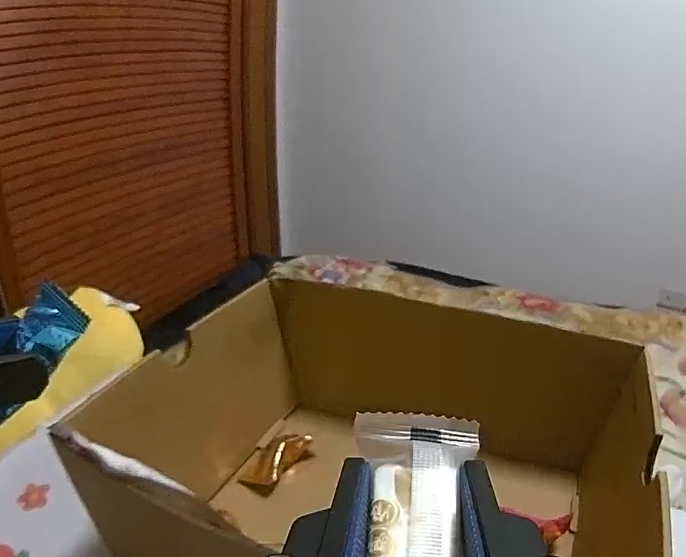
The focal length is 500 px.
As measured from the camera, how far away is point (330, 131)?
7.247ft

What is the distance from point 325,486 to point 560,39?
1.872 metres

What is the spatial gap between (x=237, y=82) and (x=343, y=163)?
1.078 metres

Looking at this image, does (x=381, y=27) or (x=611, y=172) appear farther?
(x=381, y=27)

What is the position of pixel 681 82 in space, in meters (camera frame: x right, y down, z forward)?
(1.223, -0.797, 1.458)

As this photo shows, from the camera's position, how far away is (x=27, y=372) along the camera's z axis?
15.7cm

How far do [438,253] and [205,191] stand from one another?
1254mm

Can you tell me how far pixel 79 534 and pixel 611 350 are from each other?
41.2cm

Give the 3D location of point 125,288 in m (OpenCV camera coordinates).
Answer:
(-0.465, 0.010, 0.992)

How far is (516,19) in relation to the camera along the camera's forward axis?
5.507 feet

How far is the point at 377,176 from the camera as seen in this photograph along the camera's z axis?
218.7 centimetres

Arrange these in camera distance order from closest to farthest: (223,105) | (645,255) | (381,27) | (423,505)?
1. (423,505)
2. (223,105)
3. (645,255)
4. (381,27)

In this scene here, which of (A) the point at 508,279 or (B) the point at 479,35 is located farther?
(A) the point at 508,279

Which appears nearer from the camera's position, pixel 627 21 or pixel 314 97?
pixel 627 21

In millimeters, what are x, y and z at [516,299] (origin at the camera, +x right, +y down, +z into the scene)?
(462, 50, 1280)

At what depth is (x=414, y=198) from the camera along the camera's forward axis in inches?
84.47

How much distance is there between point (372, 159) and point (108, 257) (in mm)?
1446

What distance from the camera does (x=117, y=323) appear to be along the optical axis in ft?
2.358

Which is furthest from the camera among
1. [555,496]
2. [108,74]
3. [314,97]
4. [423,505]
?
[314,97]

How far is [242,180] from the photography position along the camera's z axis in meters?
1.284

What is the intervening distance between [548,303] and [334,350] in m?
1.014

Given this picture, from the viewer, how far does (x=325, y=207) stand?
2358 mm

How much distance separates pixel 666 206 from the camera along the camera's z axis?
1.648 metres
